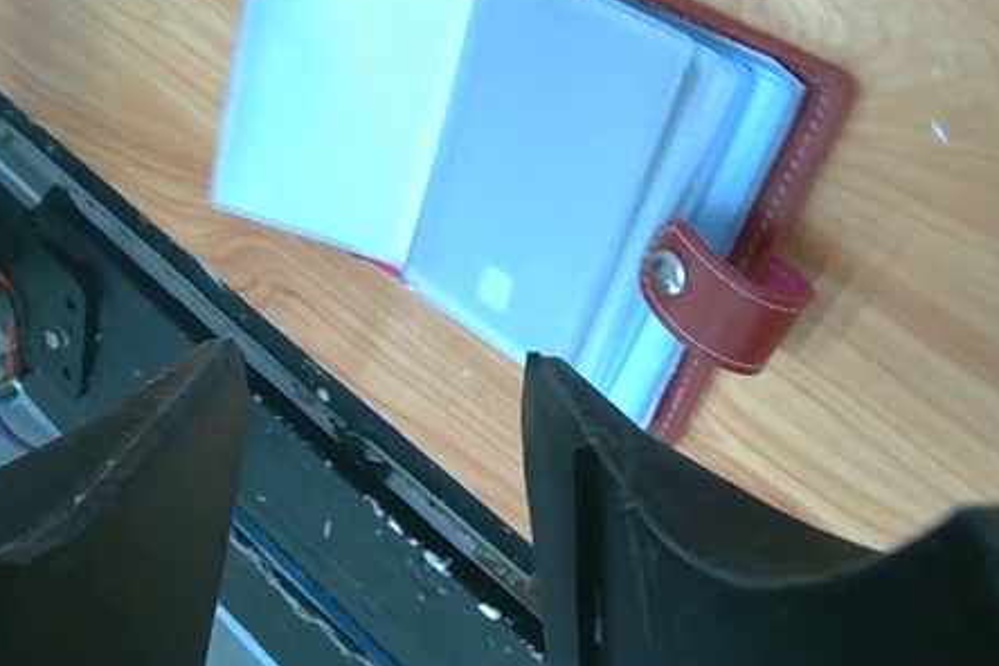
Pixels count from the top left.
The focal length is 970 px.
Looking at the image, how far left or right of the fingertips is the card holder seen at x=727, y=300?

0.068 m right

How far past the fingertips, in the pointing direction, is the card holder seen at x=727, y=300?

0.034 m

